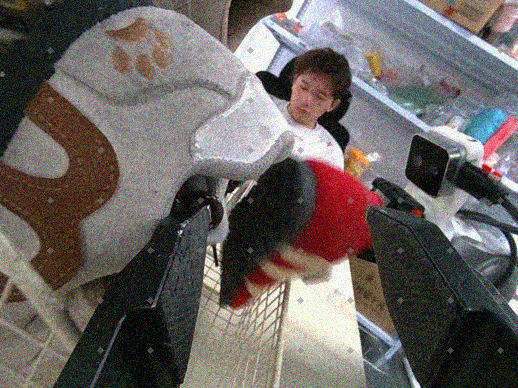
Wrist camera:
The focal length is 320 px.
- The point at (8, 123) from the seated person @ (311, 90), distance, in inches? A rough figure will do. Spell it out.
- forty-five inches
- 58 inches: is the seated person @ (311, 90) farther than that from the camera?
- no
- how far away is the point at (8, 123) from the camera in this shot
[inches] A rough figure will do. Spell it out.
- three inches
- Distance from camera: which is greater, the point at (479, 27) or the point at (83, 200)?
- the point at (479, 27)
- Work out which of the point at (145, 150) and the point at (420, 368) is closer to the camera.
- the point at (420, 368)
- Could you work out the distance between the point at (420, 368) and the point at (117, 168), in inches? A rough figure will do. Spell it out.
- three inches
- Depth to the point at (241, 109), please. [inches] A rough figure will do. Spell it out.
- four inches
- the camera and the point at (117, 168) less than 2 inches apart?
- no
